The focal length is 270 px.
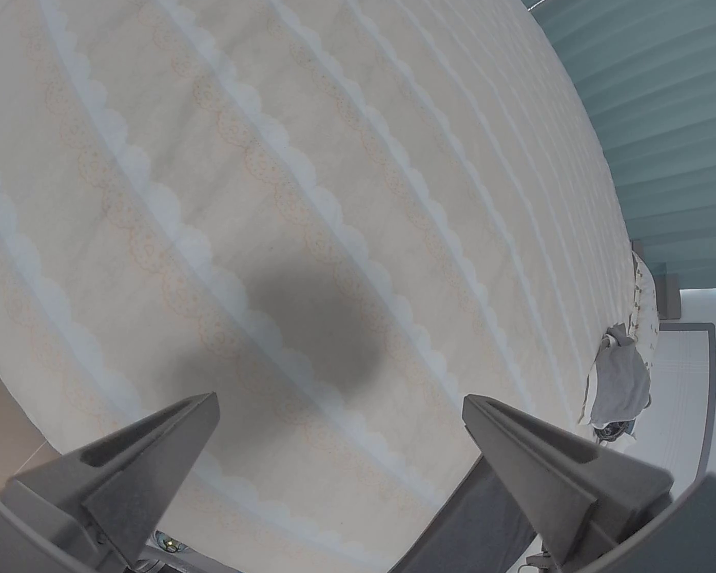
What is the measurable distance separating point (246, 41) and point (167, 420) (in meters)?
0.215

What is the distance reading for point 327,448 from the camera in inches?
6.04

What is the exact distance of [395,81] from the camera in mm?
191

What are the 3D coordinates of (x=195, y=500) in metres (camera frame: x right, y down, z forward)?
(-0.088, 0.123, 0.111)

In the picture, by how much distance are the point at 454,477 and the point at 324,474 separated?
145mm

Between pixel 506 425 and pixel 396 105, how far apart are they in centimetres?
22.3

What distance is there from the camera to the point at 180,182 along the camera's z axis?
115 millimetres

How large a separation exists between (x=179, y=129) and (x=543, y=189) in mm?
426

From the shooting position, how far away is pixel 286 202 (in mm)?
144

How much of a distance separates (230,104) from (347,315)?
147 mm

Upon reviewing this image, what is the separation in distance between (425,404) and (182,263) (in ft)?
0.625

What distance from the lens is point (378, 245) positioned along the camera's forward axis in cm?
17.6

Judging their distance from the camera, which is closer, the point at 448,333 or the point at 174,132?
the point at 174,132

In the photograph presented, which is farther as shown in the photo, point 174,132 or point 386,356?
point 386,356

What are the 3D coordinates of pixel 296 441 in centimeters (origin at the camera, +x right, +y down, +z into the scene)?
(-3.5, 9.2, 14.3)

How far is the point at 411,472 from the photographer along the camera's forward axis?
0.190m

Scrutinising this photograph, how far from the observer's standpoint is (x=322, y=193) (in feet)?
0.511

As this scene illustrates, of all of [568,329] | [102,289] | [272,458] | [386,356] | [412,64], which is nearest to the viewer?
[102,289]

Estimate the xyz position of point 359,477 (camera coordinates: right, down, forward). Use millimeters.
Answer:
(3, 134, 165)

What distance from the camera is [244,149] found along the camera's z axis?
0.432ft

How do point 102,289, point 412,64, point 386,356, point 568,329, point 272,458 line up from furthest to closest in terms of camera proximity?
point 568,329
point 412,64
point 386,356
point 272,458
point 102,289

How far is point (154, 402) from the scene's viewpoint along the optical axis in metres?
0.105

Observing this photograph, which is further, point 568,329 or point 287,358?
point 568,329
